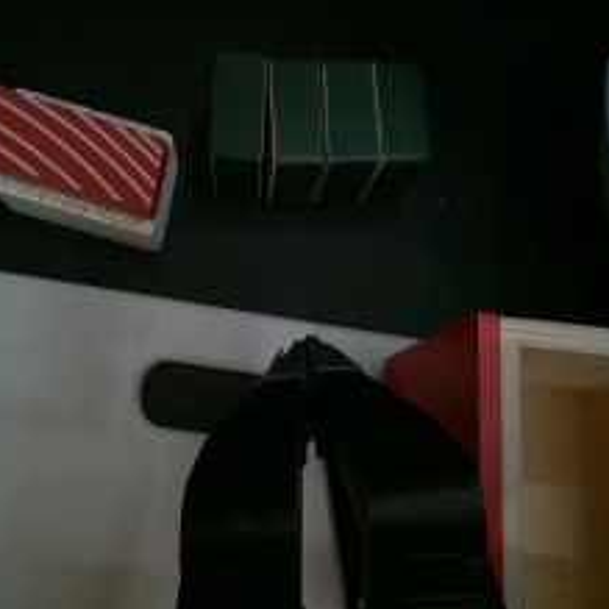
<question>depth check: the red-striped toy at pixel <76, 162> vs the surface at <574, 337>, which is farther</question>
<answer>The red-striped toy at pixel <76, 162></answer>
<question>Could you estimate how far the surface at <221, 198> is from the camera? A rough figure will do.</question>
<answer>22 centimeters</answer>
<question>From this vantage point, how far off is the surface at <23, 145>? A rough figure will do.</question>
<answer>18 centimeters</answer>
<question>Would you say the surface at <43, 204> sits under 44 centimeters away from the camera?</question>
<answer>Yes</answer>
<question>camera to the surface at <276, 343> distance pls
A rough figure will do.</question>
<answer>21 centimeters</answer>
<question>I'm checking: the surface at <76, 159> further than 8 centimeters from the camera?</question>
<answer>Yes</answer>
